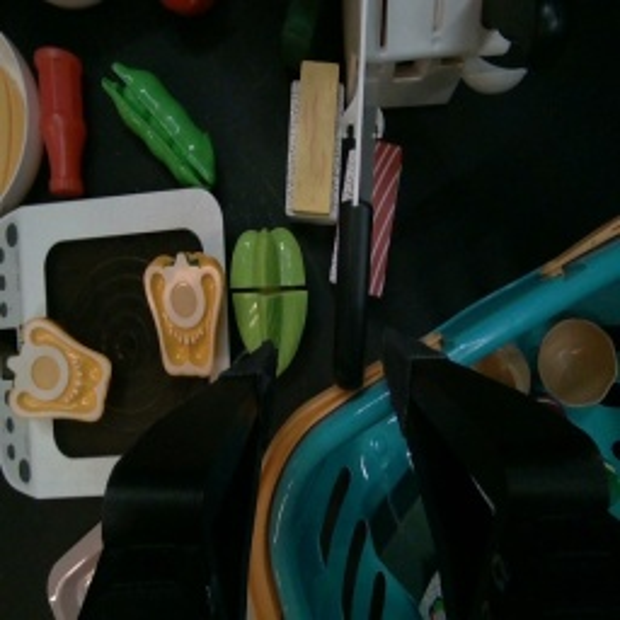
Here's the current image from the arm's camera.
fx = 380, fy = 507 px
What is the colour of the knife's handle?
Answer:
Black.
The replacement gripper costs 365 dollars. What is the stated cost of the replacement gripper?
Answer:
365 dollars.
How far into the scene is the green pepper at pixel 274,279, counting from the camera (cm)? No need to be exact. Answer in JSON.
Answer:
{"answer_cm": 25}
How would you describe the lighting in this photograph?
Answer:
The lighting is rather dim, with much of the scene in shadow.
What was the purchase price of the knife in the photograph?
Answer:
The photograph cannot show that.
